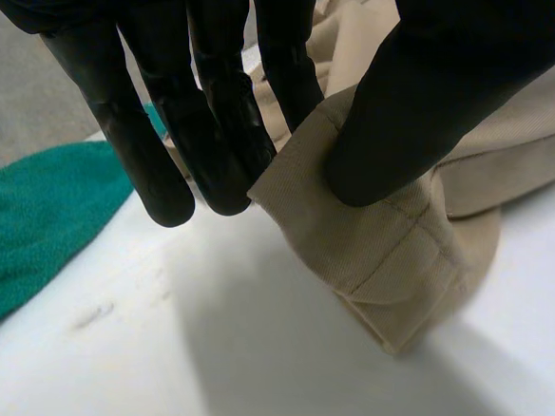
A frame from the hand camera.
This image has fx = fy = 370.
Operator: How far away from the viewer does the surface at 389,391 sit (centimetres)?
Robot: 13cm
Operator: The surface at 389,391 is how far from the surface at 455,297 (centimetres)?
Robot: 4cm
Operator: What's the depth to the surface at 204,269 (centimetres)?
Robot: 21cm
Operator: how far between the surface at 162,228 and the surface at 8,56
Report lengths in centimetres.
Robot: 56cm
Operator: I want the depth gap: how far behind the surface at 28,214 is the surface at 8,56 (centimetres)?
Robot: 31cm
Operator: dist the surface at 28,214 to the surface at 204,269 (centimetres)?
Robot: 19cm
